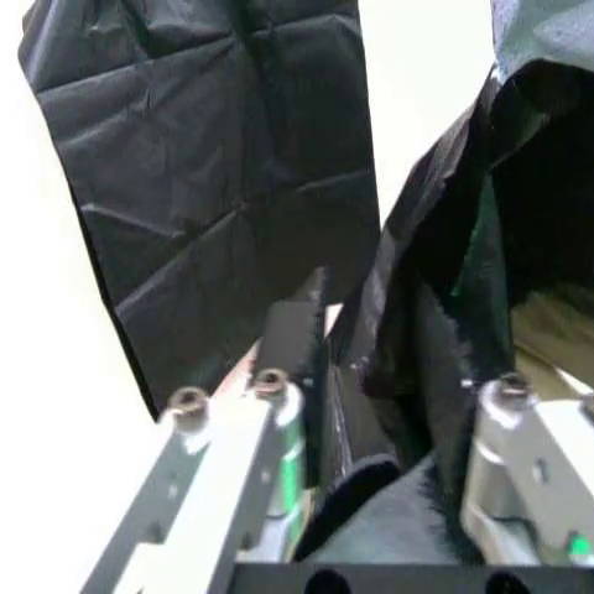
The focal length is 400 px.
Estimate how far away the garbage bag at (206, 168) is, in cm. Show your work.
Real size ≈ 27.5 cm
Edge pixels: (77, 214), (367, 113)
Size in the image = √((367 − 77)² + (214 − 113)²) = 307 px
Distance from the camera = focal length × real size ÷ size in the image = 400 × 27.5 ÷ 307 = 35.8 cm
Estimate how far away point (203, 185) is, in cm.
37.3
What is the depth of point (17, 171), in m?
0.311
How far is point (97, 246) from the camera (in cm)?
29.6
